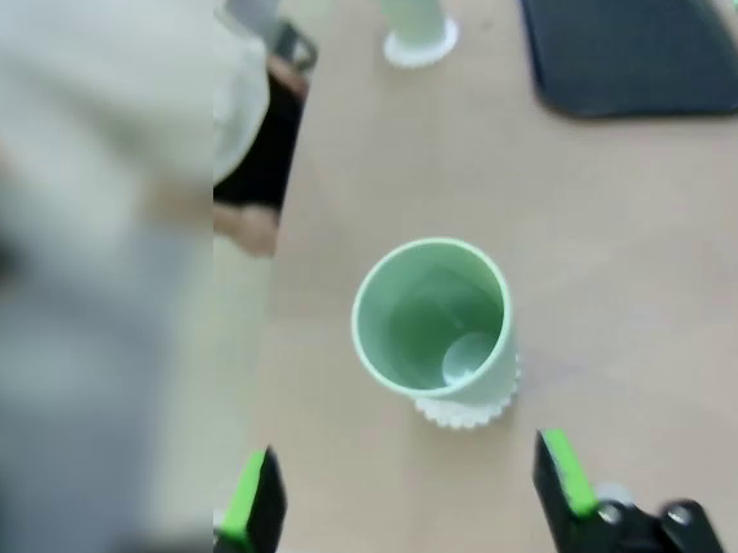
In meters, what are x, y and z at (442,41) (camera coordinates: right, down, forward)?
(0.091, -0.295, 0.537)

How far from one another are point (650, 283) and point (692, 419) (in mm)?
120

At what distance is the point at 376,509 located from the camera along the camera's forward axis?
1.235ft

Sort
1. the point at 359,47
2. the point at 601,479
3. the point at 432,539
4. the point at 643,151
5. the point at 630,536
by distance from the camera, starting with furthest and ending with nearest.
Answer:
the point at 359,47 → the point at 643,151 → the point at 432,539 → the point at 601,479 → the point at 630,536

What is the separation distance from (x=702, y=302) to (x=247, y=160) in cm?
63.8

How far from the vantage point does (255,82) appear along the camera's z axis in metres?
0.692

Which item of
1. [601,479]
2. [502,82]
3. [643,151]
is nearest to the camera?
[601,479]

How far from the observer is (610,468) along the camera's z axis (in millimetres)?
315

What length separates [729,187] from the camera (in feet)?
1.125

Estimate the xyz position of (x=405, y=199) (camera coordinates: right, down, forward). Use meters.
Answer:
(0.036, -0.078, 0.472)

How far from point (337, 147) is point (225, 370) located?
1136 millimetres

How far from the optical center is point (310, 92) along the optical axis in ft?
1.933

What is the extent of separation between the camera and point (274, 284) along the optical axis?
499 mm

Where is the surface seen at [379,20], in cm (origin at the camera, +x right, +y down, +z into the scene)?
(1.3, -36.3, 59.9)

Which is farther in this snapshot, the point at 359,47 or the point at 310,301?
the point at 359,47

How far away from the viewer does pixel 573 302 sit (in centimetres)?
37.2

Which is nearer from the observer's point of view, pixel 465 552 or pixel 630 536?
pixel 630 536

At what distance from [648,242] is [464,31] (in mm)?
348

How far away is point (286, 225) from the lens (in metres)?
0.522

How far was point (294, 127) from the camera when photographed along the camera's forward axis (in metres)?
0.776

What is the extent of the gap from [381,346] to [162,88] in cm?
48.7

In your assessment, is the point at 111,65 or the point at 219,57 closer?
the point at 111,65

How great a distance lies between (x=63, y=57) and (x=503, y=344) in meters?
0.553
